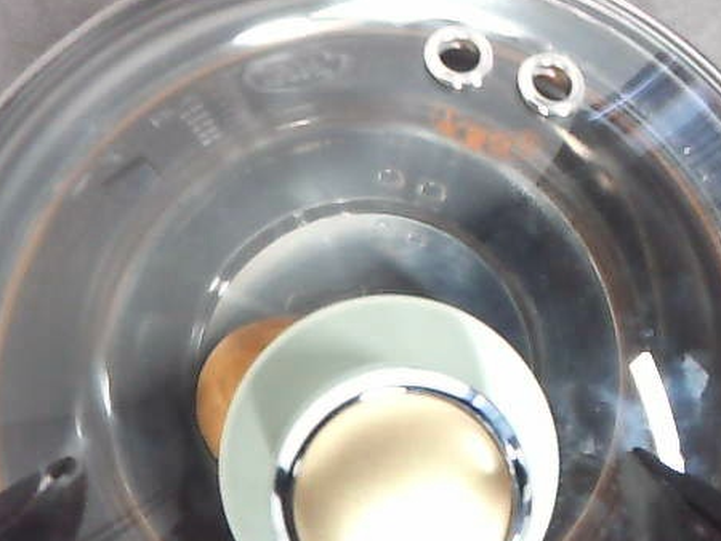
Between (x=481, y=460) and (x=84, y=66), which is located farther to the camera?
(x=84, y=66)

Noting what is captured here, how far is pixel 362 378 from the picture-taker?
0.417ft

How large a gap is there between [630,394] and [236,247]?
0.156 meters

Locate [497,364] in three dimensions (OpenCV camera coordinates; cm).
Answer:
(2.9, 2.0, 15.1)

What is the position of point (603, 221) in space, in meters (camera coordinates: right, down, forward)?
(0.082, -0.016, 0.246)

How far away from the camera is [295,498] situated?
0.408ft

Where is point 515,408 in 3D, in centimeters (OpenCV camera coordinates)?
(3.2, 2.9, 14.8)

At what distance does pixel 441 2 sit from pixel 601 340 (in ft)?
0.504

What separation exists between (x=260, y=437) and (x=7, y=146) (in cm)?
9.8

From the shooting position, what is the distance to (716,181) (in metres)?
0.194

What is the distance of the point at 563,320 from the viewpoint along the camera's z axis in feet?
0.931

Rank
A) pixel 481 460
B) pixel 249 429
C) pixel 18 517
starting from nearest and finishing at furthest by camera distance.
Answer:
1. pixel 18 517
2. pixel 481 460
3. pixel 249 429

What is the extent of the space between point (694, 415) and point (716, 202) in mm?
72

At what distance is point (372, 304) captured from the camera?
0.485 ft

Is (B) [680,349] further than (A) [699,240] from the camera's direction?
Yes

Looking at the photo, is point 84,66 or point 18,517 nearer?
point 18,517

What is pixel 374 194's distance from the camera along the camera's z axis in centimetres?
27.8

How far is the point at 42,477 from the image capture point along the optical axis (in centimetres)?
11.1

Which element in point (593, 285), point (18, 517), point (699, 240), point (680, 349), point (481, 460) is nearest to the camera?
point (18, 517)

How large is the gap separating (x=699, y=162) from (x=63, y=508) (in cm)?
17.1

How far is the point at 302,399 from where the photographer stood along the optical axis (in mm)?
145

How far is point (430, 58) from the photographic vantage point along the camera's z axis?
174 millimetres

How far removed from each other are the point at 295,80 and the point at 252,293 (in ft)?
0.339
